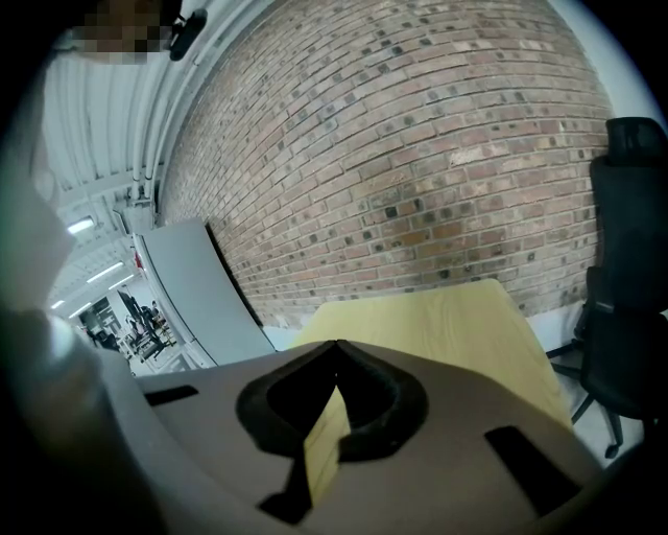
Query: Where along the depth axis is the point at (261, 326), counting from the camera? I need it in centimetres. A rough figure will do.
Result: 143 centimetres
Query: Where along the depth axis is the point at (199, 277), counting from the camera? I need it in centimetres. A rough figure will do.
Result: 99 centimetres
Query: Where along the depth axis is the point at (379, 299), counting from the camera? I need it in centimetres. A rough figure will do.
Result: 51 centimetres
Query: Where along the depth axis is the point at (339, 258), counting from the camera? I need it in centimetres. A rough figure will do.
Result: 74 centimetres
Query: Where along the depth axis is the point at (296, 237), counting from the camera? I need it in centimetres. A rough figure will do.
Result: 80 centimetres
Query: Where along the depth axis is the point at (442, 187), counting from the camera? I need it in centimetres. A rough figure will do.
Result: 45 centimetres
